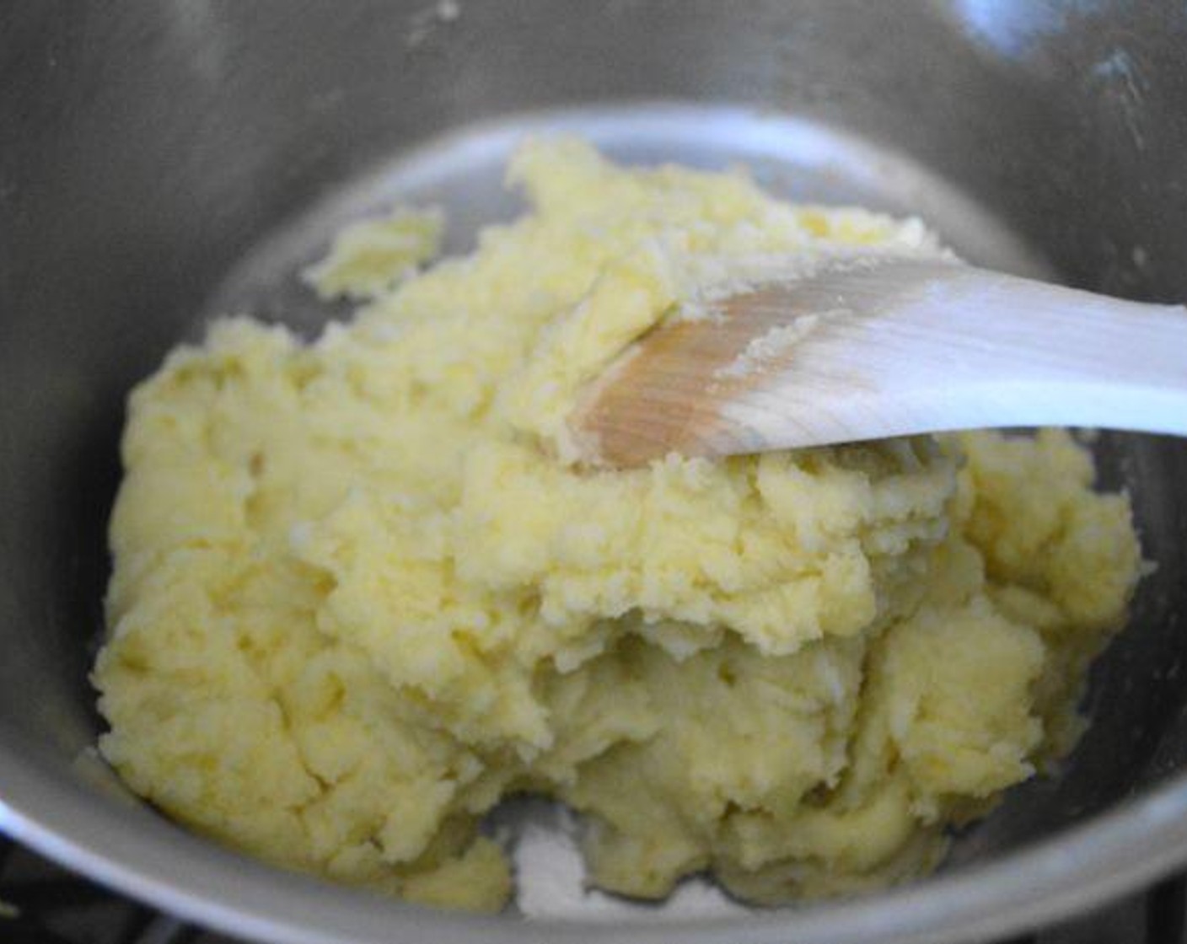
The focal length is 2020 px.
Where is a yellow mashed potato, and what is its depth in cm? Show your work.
Pixel: (578, 598)
Edge pixels: (115, 540), (1113, 626)
Size in pixels = √((1113 - 115)² + (626 - 540)²) = 1002 px
Real size ≈ 16.0 cm
Depth = focal length · real size / size in pixels = 2020 · 16.0 / 1002 = 32.3 cm
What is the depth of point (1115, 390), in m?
0.26
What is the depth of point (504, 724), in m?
0.31
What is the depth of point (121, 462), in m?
0.36
